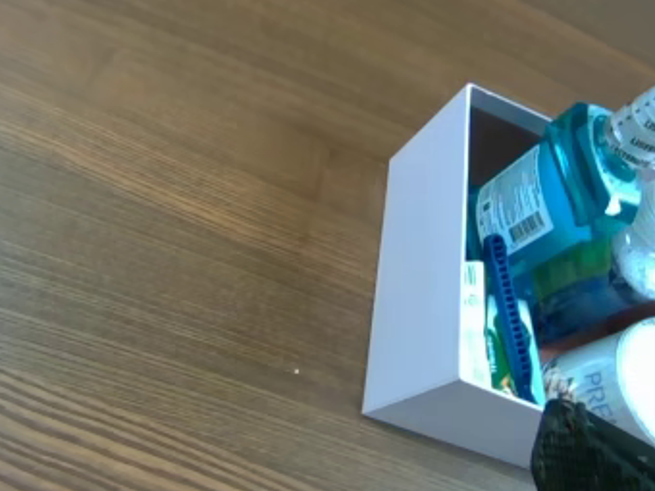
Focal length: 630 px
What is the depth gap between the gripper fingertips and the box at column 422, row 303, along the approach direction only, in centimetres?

Still 20.8 cm.

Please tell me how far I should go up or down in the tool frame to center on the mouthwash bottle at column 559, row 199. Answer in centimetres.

It's 7.4 cm down.

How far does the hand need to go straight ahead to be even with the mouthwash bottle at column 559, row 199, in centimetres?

Close to 24.0 cm.

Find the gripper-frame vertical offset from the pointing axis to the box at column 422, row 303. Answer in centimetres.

Shift 12.0 cm down.

